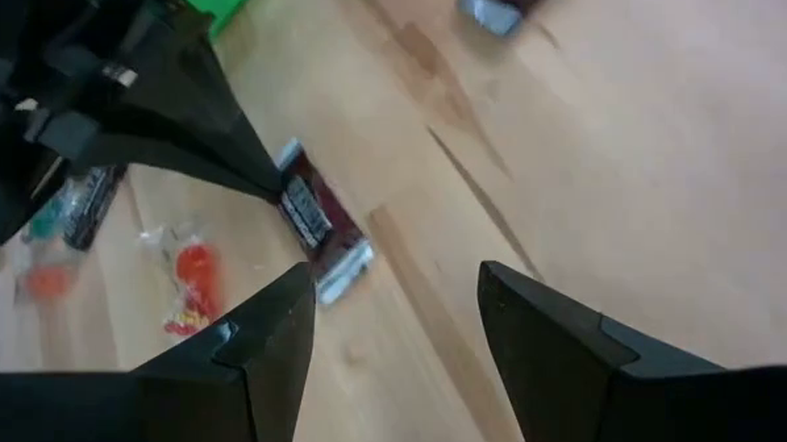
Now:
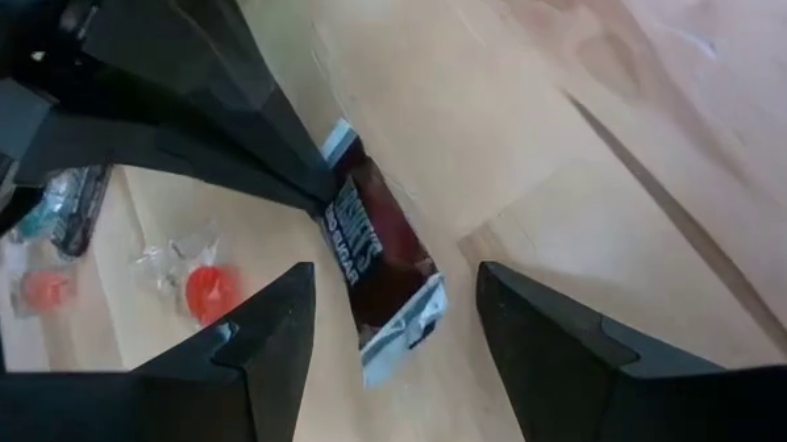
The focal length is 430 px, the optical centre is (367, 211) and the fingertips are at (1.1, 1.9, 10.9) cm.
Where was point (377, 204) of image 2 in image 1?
[320, 194]
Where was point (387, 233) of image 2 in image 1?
[331, 214]
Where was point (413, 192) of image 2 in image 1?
[341, 185]
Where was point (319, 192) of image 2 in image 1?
[272, 186]
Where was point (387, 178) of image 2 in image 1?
[324, 177]
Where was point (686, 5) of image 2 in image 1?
[484, 82]
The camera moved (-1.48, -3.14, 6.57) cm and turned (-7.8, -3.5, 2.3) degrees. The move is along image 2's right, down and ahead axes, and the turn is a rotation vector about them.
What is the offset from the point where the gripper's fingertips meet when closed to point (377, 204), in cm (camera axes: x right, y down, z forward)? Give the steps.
Match in image 1: (320, 194)
Lens distortion: small
Corrected for the turn = (320, 194) rotated by (7.8, 3.5, -2.3) degrees = (344, 136)
Disparity in y = 136 - 204 = -68 px
Pixels from centre = 136 - 211 = -75 px
Depth = (focal length · move down - pixels from centre · move ahead) / disparity = (430 · (-3.14) - (-75) · 6.57) / (-68) = (-1350.2 - (-492.75)) / (-68) = -857.45 / (-68) = 12.6 cm
Right of the camera = (x - centre x) · depth / focal length = (377 - 367) · 12.6 / 430 = 0.3 cm
Down from the camera = (y - centre y) · depth / focal length = (204 - 211) · 12.6 / 430 = -0.2 cm
From the fingertips = (right, down, depth) - fingertips = (0.3, -0.2, 12.6) - (1.1, 1.9, 10.9) = (-0.8, -2.1, 1.7) cm
Would closing now pinch that exact spot? no
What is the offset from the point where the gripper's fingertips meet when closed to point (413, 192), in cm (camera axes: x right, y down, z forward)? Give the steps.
Match in image 1: (341, 185)
Lens distortion: small
Corrected for the turn = (341, 185) rotated by (7.8, 3.5, -2.3) degrees = (365, 126)
Disparity in y = 126 - 192 = -66 px
Pixels from centre = 126 - 211 = -85 px
Depth = (focal length · move down - pixels from centre · move ahead) / disparity = (430 · (-3.14) - (-85) · 6.57) / (-66) = (-1350.2 - (-558.45)) / (-66) = -791.75 / (-66) = 12.0 cm
Right of the camera = (x - centre x) · depth / focal length = (413 - 367) · 12.0 / 430 = 1.3 cm
Down from the camera = (y - centre y) · depth / focal length = (192 - 211) · 12.0 / 430 = -0.5 cm
From the fingertips = (right, down, depth) - fingertips = (1.3, -0.5, 12.0) - (1.1, 1.9, 10.9) = (0.2, -2.4, 1.1) cm
Would closing now pinch that exact spot? no
